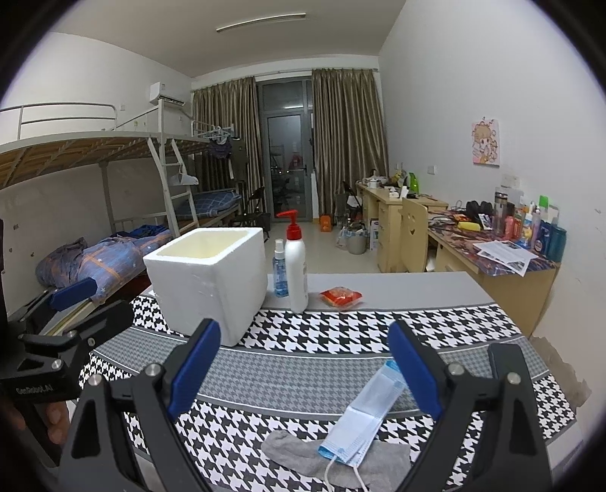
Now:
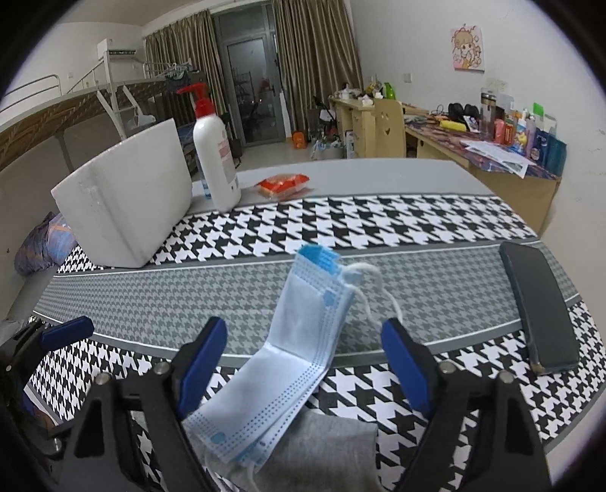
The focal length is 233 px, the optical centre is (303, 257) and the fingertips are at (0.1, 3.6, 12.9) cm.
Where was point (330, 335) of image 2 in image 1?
[393, 400]
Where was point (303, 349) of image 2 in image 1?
[372, 410]
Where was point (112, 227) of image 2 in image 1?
[218, 315]
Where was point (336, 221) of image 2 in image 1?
[382, 332]
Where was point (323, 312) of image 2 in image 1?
[393, 390]
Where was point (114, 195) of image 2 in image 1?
[226, 292]
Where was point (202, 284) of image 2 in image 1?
[294, 369]
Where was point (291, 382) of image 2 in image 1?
[366, 426]
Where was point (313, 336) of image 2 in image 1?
[383, 402]
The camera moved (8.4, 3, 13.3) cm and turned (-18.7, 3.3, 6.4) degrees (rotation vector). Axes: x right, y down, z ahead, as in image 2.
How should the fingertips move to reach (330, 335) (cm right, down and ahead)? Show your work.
In image 1: (393, 400)
Lens distortion: too large to triangulate
Depth by eye ≈ 11.8 cm
Right of the camera ≈ 1.4 cm
Down from the camera ≈ 4.1 cm
Offset = (right, down, depth) - fingertips = (1.4, 4.1, 11.8) - (0.1, 3.6, 12.9) = (1.3, 0.5, -1.1) cm
If I closed now, would that point be between the fingertips? yes
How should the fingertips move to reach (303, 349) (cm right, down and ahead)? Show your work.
In image 1: (372, 410)
Lens distortion: too large to triangulate
Depth by eye ≈ 14.3 cm
Right of the camera ≈ 0.0 cm
Down from the camera ≈ 6.0 cm
Offset = (right, down, depth) - fingertips = (0.0, 6.0, 14.3) - (0.1, 3.6, 12.9) = (-0.1, 2.4, 1.4) cm
If I closed now, would that point be between the fingertips? no
